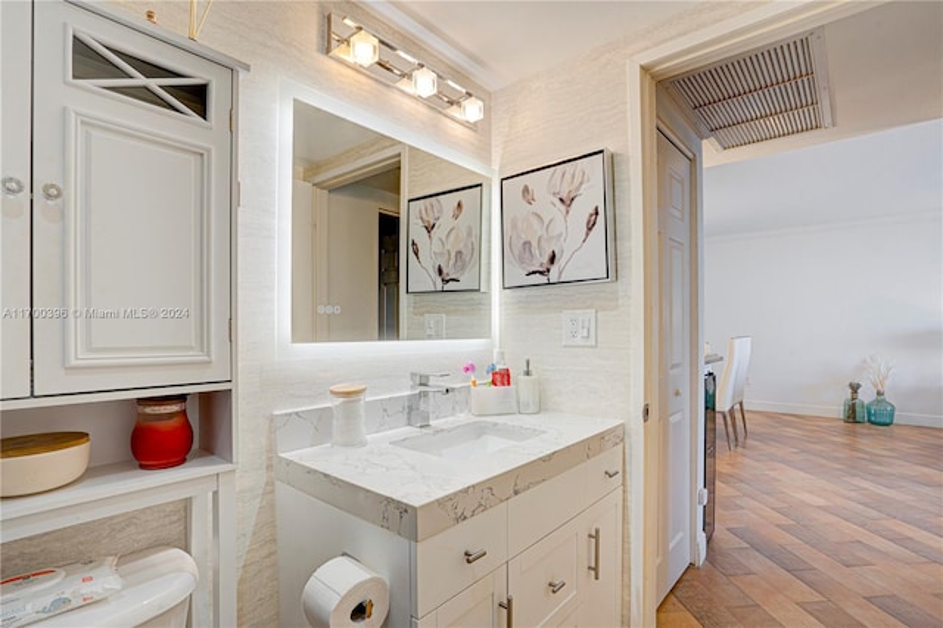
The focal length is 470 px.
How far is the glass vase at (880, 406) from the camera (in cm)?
520.7
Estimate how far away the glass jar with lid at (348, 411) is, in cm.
135.2
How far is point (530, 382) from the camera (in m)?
1.834
